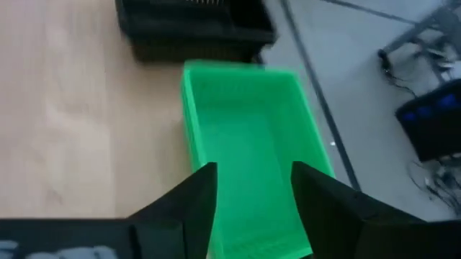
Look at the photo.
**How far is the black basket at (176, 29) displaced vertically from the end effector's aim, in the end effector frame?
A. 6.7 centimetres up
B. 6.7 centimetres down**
A.

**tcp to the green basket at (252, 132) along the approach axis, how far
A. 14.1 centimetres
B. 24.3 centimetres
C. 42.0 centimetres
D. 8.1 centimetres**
A.

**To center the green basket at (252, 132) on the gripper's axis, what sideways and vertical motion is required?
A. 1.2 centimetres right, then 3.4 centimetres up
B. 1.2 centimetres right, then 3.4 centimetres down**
B.

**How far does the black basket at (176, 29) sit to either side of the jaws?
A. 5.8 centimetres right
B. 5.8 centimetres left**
B.

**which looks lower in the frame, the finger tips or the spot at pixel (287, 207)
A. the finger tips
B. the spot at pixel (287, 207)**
B.

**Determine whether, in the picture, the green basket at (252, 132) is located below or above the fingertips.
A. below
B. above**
B.

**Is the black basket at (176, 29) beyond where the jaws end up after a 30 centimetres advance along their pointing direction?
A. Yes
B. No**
B.

